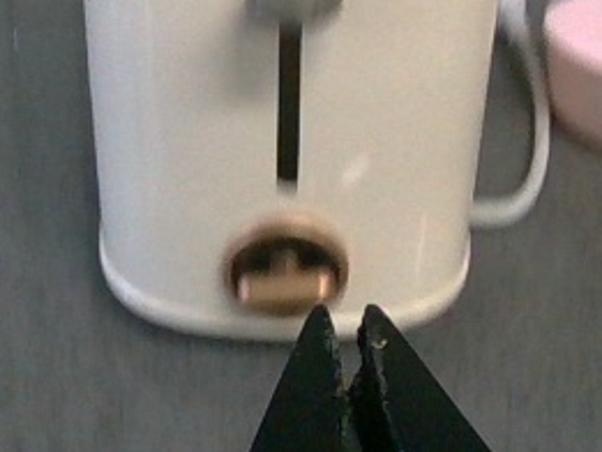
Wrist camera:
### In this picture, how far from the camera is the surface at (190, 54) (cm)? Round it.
25 centimeters

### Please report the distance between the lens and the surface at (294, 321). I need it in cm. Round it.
30 centimeters

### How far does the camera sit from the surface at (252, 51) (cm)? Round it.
25 centimeters

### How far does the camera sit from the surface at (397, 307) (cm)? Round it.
32 centimeters

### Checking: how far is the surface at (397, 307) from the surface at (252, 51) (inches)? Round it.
4 inches

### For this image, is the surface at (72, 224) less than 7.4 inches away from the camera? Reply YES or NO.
NO

